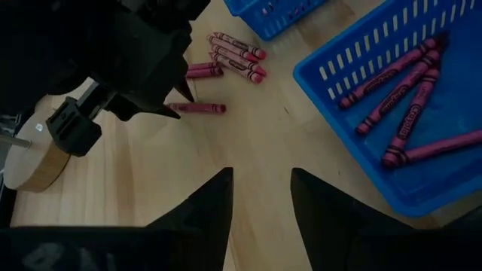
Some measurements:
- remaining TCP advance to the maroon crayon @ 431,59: 8.8 cm
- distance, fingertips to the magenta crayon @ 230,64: 19.3 cm
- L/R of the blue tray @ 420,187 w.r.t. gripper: right
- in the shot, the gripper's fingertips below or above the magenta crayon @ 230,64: below
